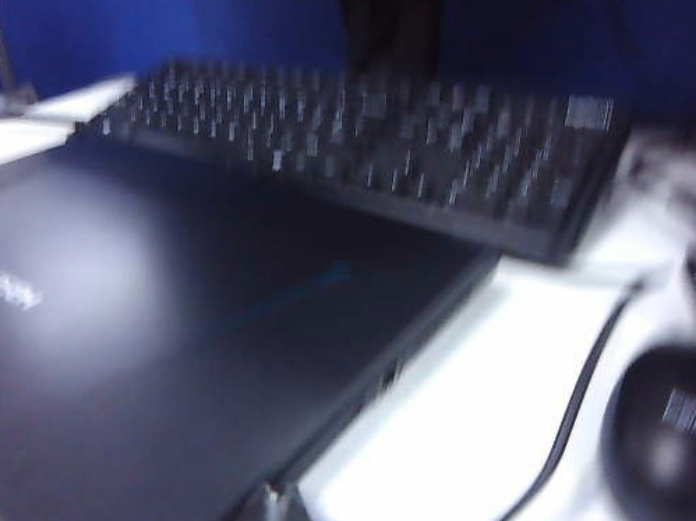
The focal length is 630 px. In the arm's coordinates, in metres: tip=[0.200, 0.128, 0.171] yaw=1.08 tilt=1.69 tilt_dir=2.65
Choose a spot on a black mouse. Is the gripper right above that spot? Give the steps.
Black mouse: pixel (685, 408)
Where the gripper would land: below the image
Offset right in the image ≈ 0.119 m
Offset up in the image ≈ 0.099 m
Image right, in the arm's axes = (cos(yaw), sin(yaw)) = (cos(1.08), sin(1.08)) = (0.471, 0.882)
Image up, in the arm's axes = (-sin(yaw), cos(yaw)) = (-0.882, 0.471)
Move = offset right * image right + offset up * image up = 0.119 * (0.471, 0.882) + 0.099 * (-0.882, 0.471) = (-0.031, 0.152) m
New position = tip + move = (0.200, 0.128) + (-0.031, 0.152) = (0.169, 0.280) m
Distance to move = sqrt((-0.031)^2 + 0.152^2) = 0.155 m
Lined up (within 0.02 m)? 0.155 >= 0.02, so no
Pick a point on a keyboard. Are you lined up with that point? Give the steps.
Keyboard: pixel (500, 169)
Where the gripper would land: below the image
Offset right in the image ≈ 0.105 m
Offset up in the image ≈ 0.318 m
Image right, in the arm's axes = (cos(yaw), sin(yaw)) = (cos(1.08), sin(1.08)) = (0.471, 0.882)
Image up, in the arm's axes = (-sin(yaw), cos(yaw)) = (-0.882, 0.471)
Move = offset right * image right + offset up * image up = 0.105 * (0.471, 0.882) + 0.318 * (-0.882, 0.471) = (-0.231, 0.242) m
New position = tip + move = (0.200, 0.128) + (-0.231, 0.242) = (-0.031, 0.370) m
Distance to move = sqrt((-0.231)^2 + 0.242^2) = 0.335 m
Lined up (within 0.02 m)? 0.335 >= 0.02, so no
